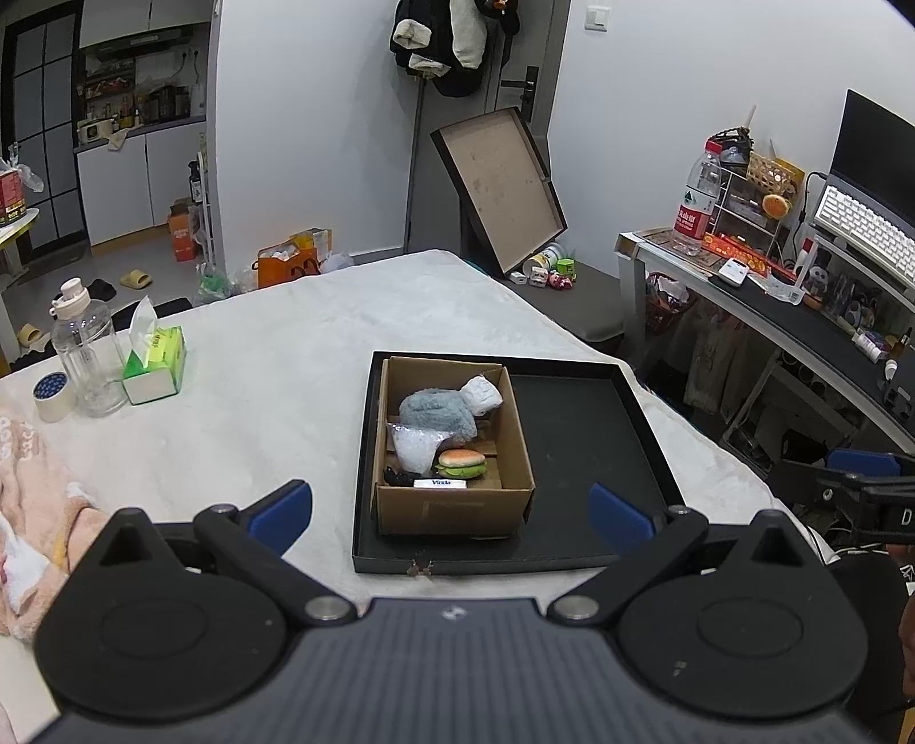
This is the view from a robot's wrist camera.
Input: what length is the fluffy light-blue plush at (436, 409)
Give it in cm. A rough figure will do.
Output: around 9 cm
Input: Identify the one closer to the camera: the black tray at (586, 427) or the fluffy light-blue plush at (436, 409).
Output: Going with the fluffy light-blue plush.
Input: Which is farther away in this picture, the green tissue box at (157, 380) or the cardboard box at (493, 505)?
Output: The green tissue box sits farther back.
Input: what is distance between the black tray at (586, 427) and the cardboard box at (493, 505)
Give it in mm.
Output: Straight line: 283 mm.
